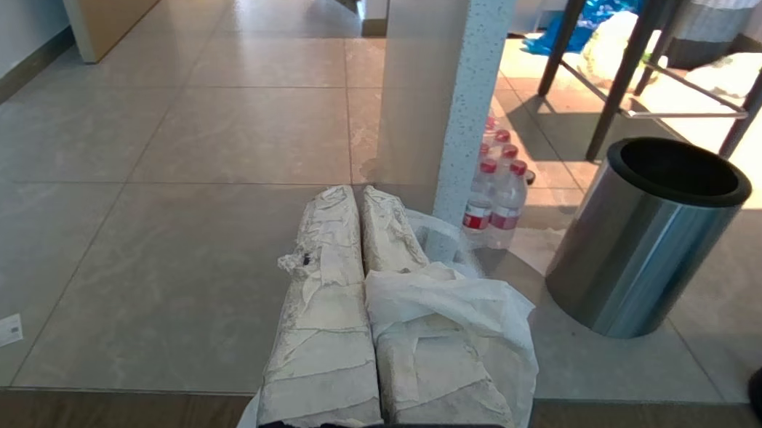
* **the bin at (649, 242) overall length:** 37.6 centimetres
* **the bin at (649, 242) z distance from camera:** 76.6 centimetres
